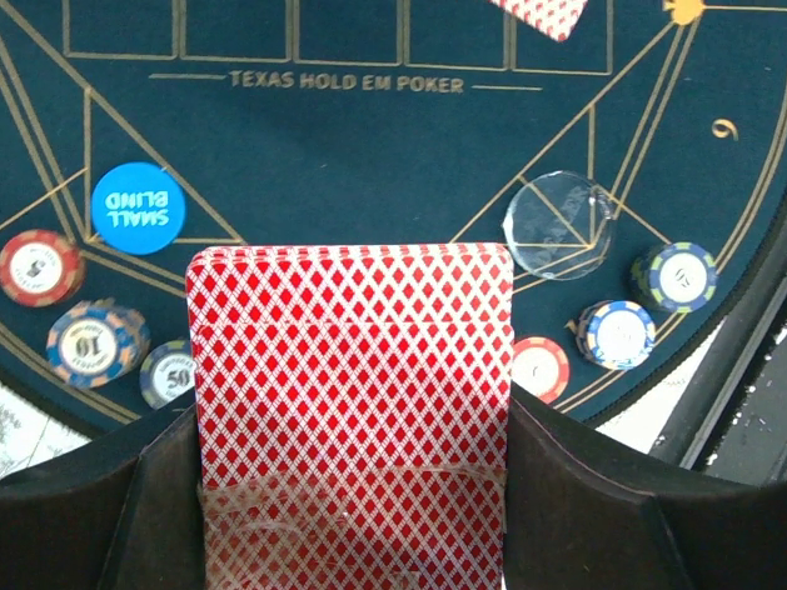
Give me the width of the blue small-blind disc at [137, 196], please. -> Around 5.1 centimeters across.
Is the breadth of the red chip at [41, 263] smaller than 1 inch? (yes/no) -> No
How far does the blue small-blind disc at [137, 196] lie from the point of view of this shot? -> The camera is 29.4 centimeters from the blue small-blind disc at [137, 196].
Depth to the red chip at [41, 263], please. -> Estimated at 28.5 centimeters.
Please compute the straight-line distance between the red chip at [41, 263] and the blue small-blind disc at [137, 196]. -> About 6.1 centimeters apart.
